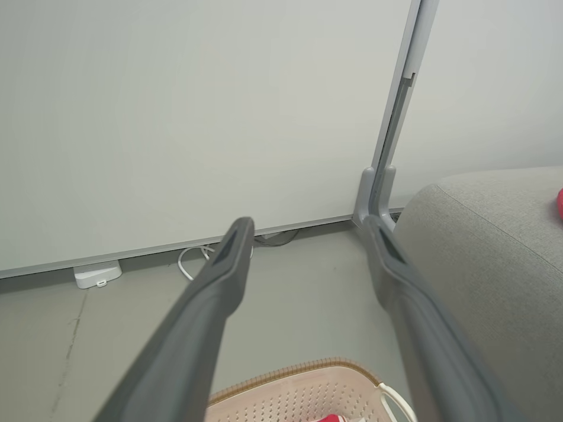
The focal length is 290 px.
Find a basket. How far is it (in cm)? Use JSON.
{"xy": [321, 388], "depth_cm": 43.6}
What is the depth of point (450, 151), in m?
0.945
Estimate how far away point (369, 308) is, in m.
0.707
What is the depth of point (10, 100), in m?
0.441
